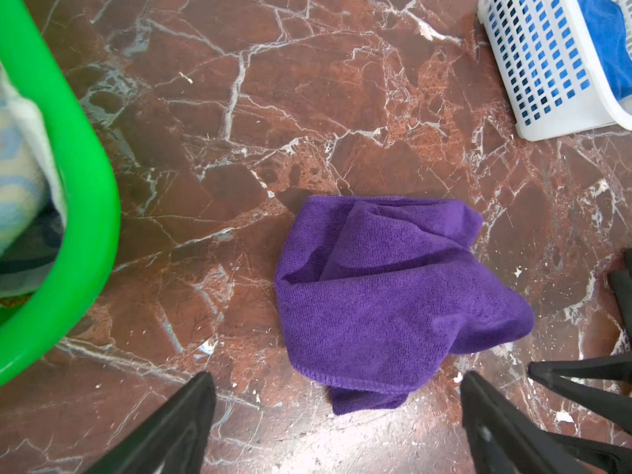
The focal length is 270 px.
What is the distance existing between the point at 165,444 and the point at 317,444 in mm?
175

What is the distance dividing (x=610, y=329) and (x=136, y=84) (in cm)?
58.6

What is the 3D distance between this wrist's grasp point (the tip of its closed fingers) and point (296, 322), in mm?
94

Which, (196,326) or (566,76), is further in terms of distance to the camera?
(566,76)

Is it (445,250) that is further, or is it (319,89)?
(319,89)

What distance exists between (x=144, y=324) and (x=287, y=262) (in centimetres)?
10.5

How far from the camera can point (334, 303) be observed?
187 millimetres

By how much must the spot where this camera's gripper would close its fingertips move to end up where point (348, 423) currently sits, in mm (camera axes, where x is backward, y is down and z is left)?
(-125, 93, -20)

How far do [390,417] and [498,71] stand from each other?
0.42 m

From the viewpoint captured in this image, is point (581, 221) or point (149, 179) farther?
point (581, 221)

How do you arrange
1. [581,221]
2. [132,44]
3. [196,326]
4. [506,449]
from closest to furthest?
[506,449] < [196,326] < [132,44] < [581,221]

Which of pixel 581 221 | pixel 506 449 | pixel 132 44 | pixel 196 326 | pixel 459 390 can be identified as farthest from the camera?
pixel 581 221

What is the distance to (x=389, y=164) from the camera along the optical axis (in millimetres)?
270

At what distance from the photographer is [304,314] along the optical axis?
0.610ft

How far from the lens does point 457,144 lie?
0.981 feet

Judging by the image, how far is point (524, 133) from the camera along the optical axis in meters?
0.32

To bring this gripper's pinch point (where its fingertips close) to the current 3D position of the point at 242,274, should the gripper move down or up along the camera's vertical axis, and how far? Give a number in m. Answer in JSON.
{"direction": "up", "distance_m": 0.023}

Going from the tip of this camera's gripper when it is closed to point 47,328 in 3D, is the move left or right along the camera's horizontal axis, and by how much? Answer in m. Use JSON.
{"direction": "left", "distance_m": 0.104}

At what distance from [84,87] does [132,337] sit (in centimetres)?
17.3

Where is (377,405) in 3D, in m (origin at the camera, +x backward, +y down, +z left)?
(-0.215, 0.129, -0.051)

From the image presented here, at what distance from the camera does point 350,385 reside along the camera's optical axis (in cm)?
18.3

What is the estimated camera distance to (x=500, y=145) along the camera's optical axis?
0.32m

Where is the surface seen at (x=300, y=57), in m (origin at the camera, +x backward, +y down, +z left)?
(-0.262, -0.165, 0.014)

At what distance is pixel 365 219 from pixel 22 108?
7.12 inches

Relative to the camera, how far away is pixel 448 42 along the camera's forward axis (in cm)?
32.1

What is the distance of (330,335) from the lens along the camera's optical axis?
18.5 cm

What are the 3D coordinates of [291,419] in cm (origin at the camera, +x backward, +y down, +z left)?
(-20.9, 13.2, 1.8)
